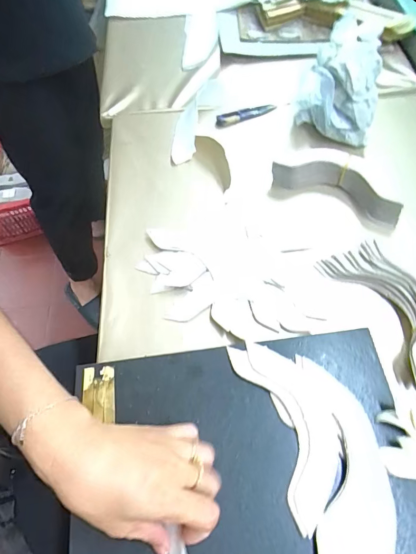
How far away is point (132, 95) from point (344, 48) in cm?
33.3

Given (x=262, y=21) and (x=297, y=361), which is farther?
(x=262, y=21)

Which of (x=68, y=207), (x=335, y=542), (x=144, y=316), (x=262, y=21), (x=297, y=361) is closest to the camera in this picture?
(x=335, y=542)

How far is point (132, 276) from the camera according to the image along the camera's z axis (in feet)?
1.436

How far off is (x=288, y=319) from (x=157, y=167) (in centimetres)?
28.7

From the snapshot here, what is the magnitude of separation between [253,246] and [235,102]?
272 millimetres

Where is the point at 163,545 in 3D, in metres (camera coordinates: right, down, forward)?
(-0.035, 0.210, 0.282)

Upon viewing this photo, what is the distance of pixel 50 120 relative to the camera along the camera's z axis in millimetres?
689

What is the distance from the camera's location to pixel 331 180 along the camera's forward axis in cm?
48.7

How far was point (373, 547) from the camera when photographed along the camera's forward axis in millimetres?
286

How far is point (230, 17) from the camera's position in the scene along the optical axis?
27.47 inches

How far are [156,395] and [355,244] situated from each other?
11.40 inches

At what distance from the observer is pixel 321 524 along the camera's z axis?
29.5 centimetres

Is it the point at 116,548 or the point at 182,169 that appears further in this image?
the point at 182,169

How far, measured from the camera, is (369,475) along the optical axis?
0.308 meters

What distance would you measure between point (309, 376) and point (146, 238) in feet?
0.840

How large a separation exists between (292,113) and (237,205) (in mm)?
217

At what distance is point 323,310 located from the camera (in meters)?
0.418

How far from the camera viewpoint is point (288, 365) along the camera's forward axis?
0.353 meters

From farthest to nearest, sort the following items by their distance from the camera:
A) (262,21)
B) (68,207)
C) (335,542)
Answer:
(68,207), (262,21), (335,542)

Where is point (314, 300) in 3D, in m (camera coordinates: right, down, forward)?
(0.124, 0.027, 0.421)

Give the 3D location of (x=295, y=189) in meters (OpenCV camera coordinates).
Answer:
(0.122, -0.122, 0.504)

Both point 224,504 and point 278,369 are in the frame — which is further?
point 278,369
